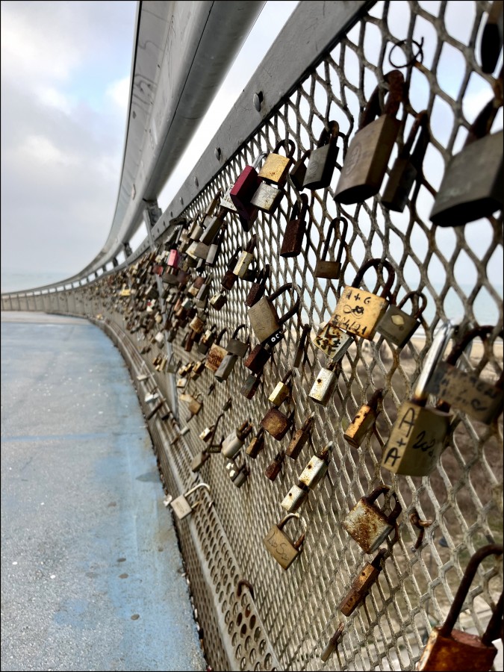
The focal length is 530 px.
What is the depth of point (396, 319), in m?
0.30
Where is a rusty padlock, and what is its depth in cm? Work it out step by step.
Location: (372, 145)
Endpoints: (349, 203), (399, 70)
Size in pixels = √((399 - 349)² + (203 - 70)²) = 142 px
Actual size ≈ 7.7 cm
Depth = focal length × actual size / size in pixels = 530 × 7.7 / 142 = 28.7 cm
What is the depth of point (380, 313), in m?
0.31
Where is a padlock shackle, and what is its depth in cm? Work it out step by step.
Location: (330, 235)
Endpoints: (323, 260), (340, 217)
Size in pixels = √((340 - 323)² + (260 - 217)²) = 46 px
Actual size ≈ 3.3 cm
Depth = focal length × actual size / size in pixels = 530 × 3.3 / 46 = 38.0 cm
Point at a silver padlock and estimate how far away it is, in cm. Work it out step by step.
Location: (371, 521)
Endpoints: (359, 545), (388, 486)
Size in pixels = √((388 - 359)² + (545 - 486)²) = 66 px
Actual size ≈ 4.2 cm
Depth = focal length × actual size / size in pixels = 530 × 4.2 / 66 = 33.7 cm
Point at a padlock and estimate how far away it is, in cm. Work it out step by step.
Location: (420, 420)
Endpoints: (405, 474), (446, 322)
Size in pixels = √((446 - 405)² + (474 - 322)²) = 157 px
Actual size ≈ 8.1 cm
Depth = focal length × actual size / size in pixels = 530 × 8.1 / 157 = 27.3 cm
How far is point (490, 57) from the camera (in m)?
0.24
